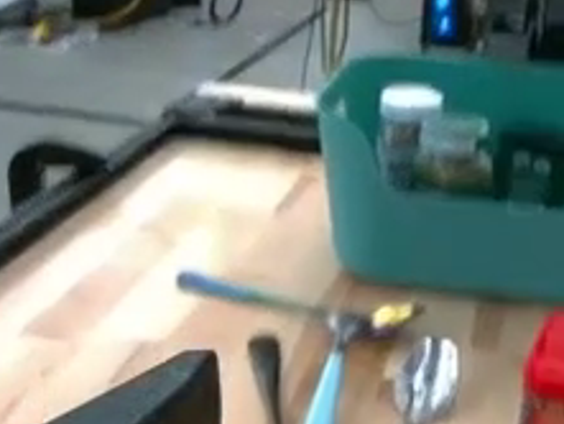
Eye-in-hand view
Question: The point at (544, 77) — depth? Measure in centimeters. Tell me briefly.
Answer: I'd estimate 62.7 centimetres.

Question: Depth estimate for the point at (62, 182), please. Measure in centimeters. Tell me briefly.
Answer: Somewhere near 68.4 centimetres.

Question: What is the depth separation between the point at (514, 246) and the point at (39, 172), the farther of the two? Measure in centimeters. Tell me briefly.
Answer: Looks like 19.6 centimetres.

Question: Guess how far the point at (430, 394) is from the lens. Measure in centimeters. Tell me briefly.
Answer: Looks like 43.5 centimetres.

